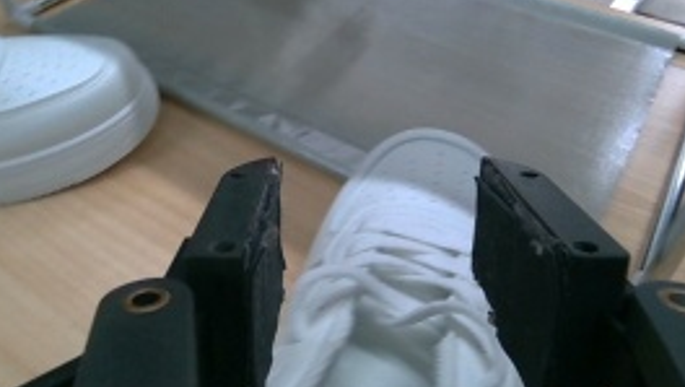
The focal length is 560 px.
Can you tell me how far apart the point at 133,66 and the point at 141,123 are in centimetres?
3.3

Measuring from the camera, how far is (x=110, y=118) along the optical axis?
0.306 meters

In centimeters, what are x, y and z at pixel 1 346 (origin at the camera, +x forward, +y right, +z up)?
(25.1, -15.4, -6.9)

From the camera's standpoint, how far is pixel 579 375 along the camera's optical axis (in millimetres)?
79

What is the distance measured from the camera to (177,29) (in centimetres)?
43.0

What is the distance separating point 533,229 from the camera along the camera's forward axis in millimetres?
84

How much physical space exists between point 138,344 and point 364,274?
12.2 cm

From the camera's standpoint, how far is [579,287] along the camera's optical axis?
7.5 centimetres

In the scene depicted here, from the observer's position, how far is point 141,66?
325 millimetres

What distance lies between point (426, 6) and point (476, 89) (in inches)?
4.46

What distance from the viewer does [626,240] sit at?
11.77 inches

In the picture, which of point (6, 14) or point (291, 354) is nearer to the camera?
point (291, 354)

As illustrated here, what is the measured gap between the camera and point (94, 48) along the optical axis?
315 mm

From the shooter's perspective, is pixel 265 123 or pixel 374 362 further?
pixel 265 123

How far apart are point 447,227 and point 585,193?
0.148 metres

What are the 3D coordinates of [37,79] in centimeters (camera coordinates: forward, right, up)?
(29.0, -16.1, 6.0)

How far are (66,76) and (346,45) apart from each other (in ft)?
0.656

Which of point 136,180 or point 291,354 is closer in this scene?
point 291,354

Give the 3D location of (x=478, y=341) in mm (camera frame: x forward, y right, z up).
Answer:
(165, 39, -43)

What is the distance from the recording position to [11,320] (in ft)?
0.853

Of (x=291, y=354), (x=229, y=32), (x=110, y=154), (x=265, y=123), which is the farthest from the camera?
(x=229, y=32)

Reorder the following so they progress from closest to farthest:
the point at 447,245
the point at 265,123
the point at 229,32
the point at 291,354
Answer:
the point at 291,354 → the point at 447,245 → the point at 265,123 → the point at 229,32

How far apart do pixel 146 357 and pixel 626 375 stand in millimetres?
59
